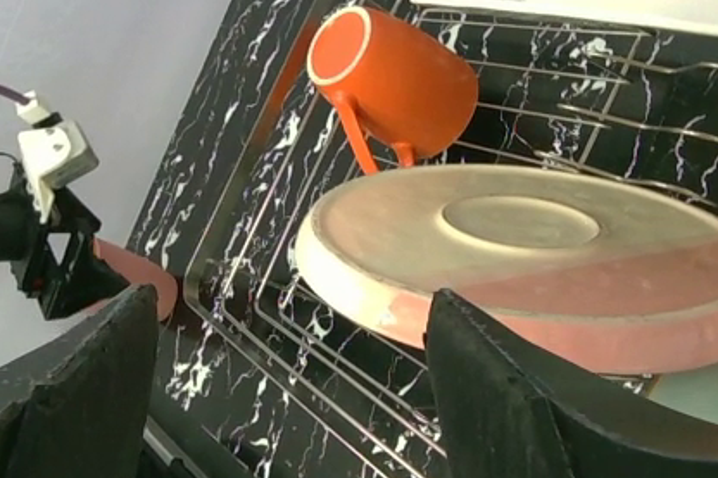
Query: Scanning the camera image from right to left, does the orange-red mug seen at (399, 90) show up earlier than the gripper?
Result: yes
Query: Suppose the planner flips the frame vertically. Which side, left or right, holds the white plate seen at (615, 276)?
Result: right
